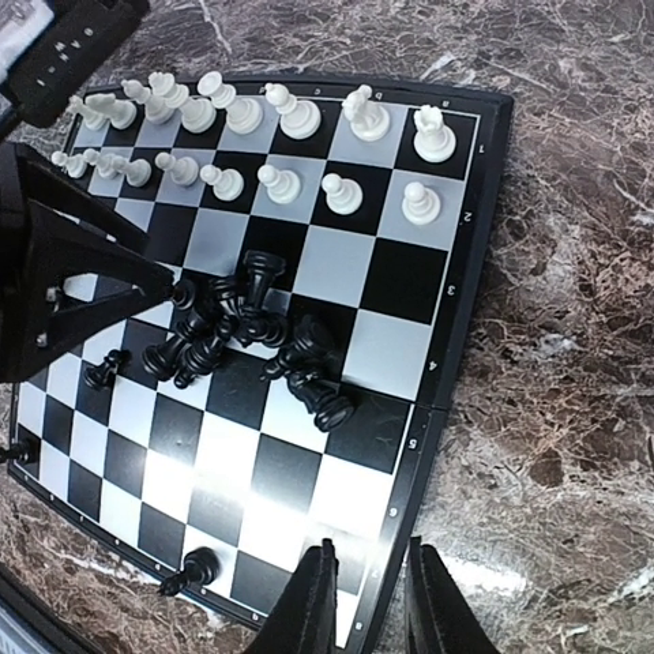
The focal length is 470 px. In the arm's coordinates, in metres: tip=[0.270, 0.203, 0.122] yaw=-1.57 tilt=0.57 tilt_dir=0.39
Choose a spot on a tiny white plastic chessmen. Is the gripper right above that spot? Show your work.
Tiny white plastic chessmen: pixel (282, 183)
Where the gripper would land: (427, 469)
Offset right in the image ≈ -0.059 m
Offset up in the image ≈ 0.123 m
Image right, in the arm's axes = (cos(yaw), sin(yaw)) = (cos(-1.57), sin(-1.57)) = (0.001, -1.000)
Image up, in the arm's axes = (-sin(yaw), cos(yaw)) = (1.000, 0.001)
Move = offset right · image right + offset up · image up = -0.059 · (0.001, -1.000) + 0.123 · (1.000, 0.001) = (0.123, 0.059) m
Goal = tip + move = (0.270, 0.203) + (0.123, 0.059) = (0.393, 0.262) m
Distance to move = √(0.123² + 0.059²) = 0.136 m
Lined up (within 0.02 m)? 0.136 ≥ 0.02, so no
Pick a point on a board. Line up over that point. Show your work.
Board: pixel (220, 463)
Where the gripper would land: (427, 469)
Offset right in the image ≈ -0.098 m
Offset up in the image ≈ -0.004 m
Image right, in the arm's axes = (cos(yaw), sin(yaw)) = (cos(-1.57), sin(-1.57)) = (0.001, -1.000)
Image up, in the arm's axes = (-sin(yaw), cos(yaw)) = (1.000, 0.001)
Move = offset right · image right + offset up · image up = -0.098 · (0.001, -1.000) + (-0.004) · (1.000, 0.001) = (-0.004, 0.098) m
Goal = tip + move = (0.270, 0.203) + (-0.004, 0.098) = (0.266, 0.301) m
Distance to move = √((-0.004)² + 0.098²) = 0.098 m
Lined up before moving (within 0.02 m)? 0.098 ≥ 0.02, so no
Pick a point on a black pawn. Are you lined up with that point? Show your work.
Black pawn: pixel (200, 566)
Where the gripper would land: (427, 469)
Offset right in the image ≈ -0.109 m
Offset up in the image ≈ -0.058 m
Image right, in the arm's axes = (cos(yaw), sin(yaw)) = (cos(-1.57), sin(-1.57)) = (0.001, -1.000)
Image up, in the arm's axes = (-sin(yaw), cos(yaw)) = (1.000, 0.001)
Move = offset right · image right + offset up · image up = -0.109 · (0.001, -1.000) + (-0.058) · (1.000, 0.001) = (-0.058, 0.109) m
Goal = tip + move = (0.270, 0.203) + (-0.058, 0.109) = (0.212, 0.312) m
Distance to move = √((-0.058)² + 0.109²) = 0.123 m
Lined up (within 0.02 m)? 0.123 ≥ 0.02, so no
